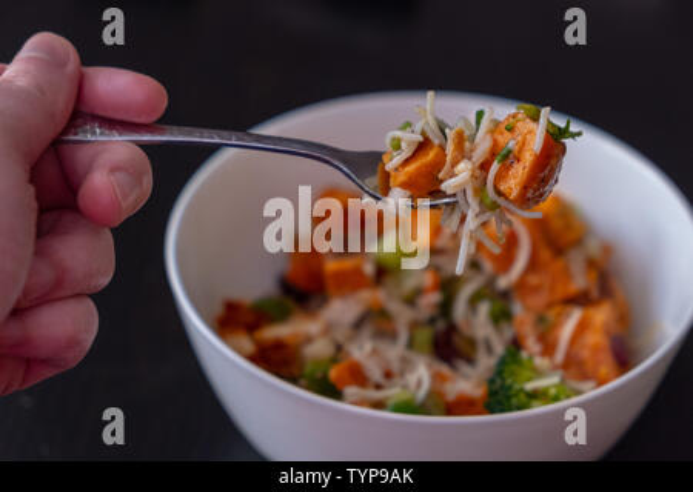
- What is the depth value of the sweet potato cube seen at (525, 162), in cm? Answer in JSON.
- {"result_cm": 41.2}
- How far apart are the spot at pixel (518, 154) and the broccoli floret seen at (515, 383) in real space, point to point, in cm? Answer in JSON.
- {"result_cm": 10.0}
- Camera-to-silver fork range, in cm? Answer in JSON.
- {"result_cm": 42.7}
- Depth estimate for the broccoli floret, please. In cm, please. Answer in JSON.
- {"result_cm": 47.6}
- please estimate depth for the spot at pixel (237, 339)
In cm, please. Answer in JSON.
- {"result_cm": 51.2}
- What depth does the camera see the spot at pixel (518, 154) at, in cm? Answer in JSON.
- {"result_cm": 41.6}
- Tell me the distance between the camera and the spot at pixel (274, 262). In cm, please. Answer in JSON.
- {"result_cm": 57.3}
